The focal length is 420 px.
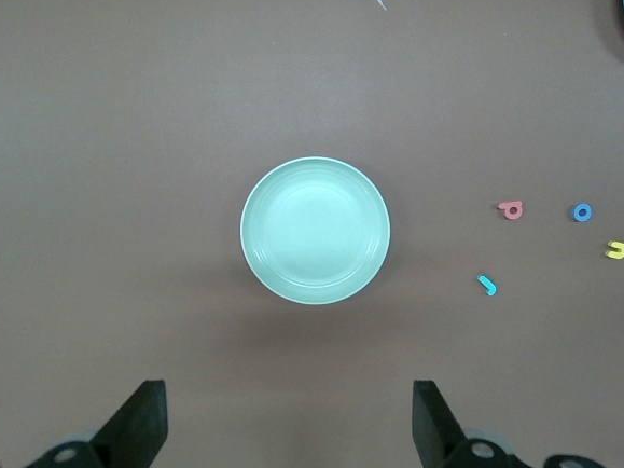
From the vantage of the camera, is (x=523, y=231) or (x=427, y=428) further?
(x=523, y=231)

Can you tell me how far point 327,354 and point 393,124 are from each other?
0.34 metres

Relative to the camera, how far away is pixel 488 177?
567 mm

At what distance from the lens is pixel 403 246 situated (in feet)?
1.91

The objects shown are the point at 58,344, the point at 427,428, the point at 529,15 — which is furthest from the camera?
the point at 58,344

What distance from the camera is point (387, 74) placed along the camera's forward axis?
54.6cm

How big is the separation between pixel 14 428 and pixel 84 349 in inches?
6.58

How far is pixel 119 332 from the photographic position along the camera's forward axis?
600mm

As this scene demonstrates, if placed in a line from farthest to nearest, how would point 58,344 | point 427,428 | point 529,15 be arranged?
1. point 58,344
2. point 529,15
3. point 427,428

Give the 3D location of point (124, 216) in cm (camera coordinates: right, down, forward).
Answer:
(-25.7, -2.4, 57.4)

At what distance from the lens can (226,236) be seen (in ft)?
1.90

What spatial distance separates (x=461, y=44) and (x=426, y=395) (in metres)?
0.53

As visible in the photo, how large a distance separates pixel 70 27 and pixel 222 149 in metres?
0.25

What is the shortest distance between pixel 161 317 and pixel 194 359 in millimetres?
78

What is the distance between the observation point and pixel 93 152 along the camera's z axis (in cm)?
56.0

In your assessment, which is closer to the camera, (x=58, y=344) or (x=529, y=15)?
(x=529, y=15)

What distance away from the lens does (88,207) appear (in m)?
0.57

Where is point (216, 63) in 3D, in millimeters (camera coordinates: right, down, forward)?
(-125, -223, 543)

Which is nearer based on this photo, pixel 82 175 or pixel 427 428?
pixel 427 428

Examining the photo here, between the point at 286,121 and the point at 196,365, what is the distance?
1.212 ft

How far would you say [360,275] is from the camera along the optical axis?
1.865 feet

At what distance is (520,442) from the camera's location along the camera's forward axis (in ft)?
2.07

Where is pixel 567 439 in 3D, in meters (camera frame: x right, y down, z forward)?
(0.391, 0.314, 0.630)
